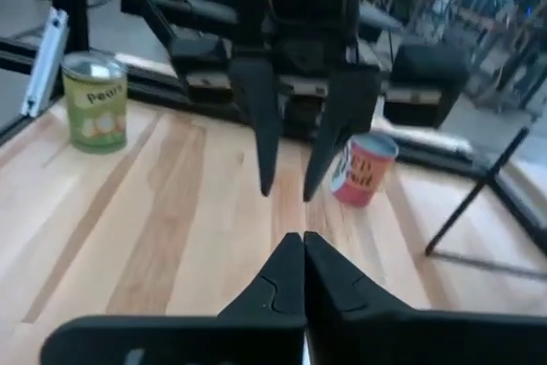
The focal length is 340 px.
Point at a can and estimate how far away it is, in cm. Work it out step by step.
Location: (93, 71)
Edge pixels: (94, 52), (94, 152)
Span in pixels = 152 - 52 = 100 px
Physical span ≈ 11.8 cm
Distance = focal length * physical span / span in pixels = 340 * 11.8 / 100 = 40.1 cm
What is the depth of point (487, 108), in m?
4.033
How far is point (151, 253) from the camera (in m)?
0.327
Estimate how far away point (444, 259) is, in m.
0.423
